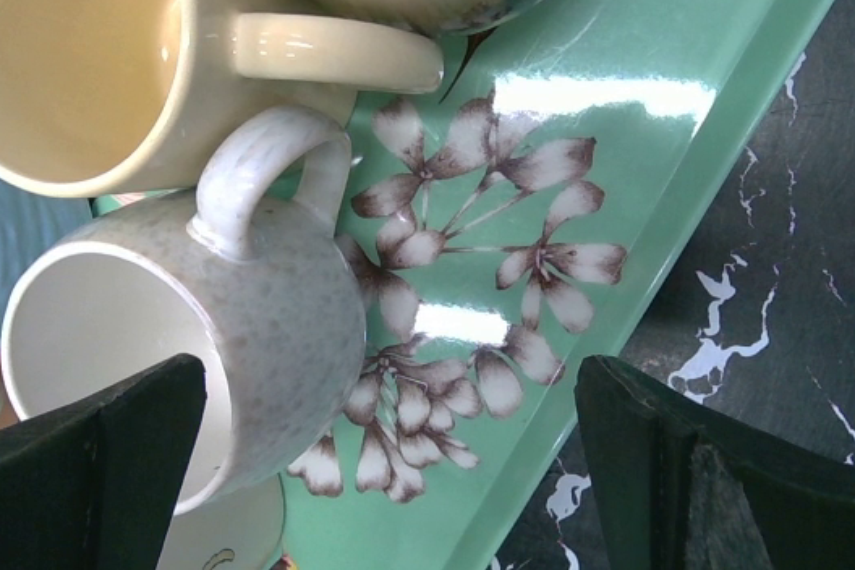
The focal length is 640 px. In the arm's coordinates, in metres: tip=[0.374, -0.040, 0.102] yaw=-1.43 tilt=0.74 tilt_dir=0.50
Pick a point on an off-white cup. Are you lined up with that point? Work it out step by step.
Off-white cup: pixel (93, 38)
Spot straight below the gripper: (465, 298)
Error right in the image ≈ -0.110 m
Error up in the image ≈ 0.085 m
Image right, in the arm's axes = (cos(yaw), sin(yaw)) = (cos(-1.43), sin(-1.43)) = (0.140, -0.990)
Image up, in the arm's axes = (-sin(yaw), cos(yaw)) = (0.990, 0.140)
Move = error right × image right + error up × image up = -0.110 × (0.140, -0.990) + 0.085 × (0.990, 0.140) = (0.069, 0.121) m
Goal = tip + move = (0.374, -0.040) + (0.069, 0.121) = (0.443, 0.081) m
Distance to move = √(0.069² + 0.121²) = 0.139 m
Lined up (within 0.02 m)? 0.139 ≥ 0.02, so no
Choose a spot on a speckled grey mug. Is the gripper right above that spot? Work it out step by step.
Speckled grey mug: pixel (225, 272)
Spot straight below the gripper: (465, 298)
Error right in the image ≈ -0.045 m
Error up in the image ≈ 0.018 m
Image right, in the arm's axes = (cos(yaw), sin(yaw)) = (cos(-1.43), sin(-1.43)) = (0.140, -0.990)
Image up, in the arm's axes = (-sin(yaw), cos(yaw)) = (0.990, 0.140)
Move = error right × image right + error up × image up = -0.045 × (0.140, -0.990) + 0.018 × (0.990, 0.140) = (0.012, 0.047) m
Goal = tip + move = (0.374, -0.040) + (0.012, 0.047) = (0.386, 0.007) m
Distance to move = √(0.012² + 0.047²) = 0.049 m
Lined up (within 0.02 m)? 0.049 ≥ 0.02, so no
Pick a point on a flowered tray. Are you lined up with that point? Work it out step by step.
Flowered tray: pixel (525, 199)
Spot straight below the gripper: (465, 298)
Error right in the image ≈ 0.020 m
Error up in the image ≈ 0.036 m
Image right, in the arm's axes = (cos(yaw), sin(yaw)) = (cos(-1.43), sin(-1.43)) = (0.140, -0.990)
Image up, in the arm's axes = (-sin(yaw), cos(yaw)) = (0.990, 0.140)
Move = error right × image right + error up × image up = 0.020 × (0.140, -0.990) + 0.036 × (0.990, 0.140) = (0.038, -0.015) m
Goal = tip + move = (0.374, -0.040) + (0.038, -0.015) = (0.412, -0.055) m
Distance to move = √(0.038² + (-0.015)²) = 0.041 m
Lined up (within 0.02 m)? 0.041 ≥ 0.02, so no
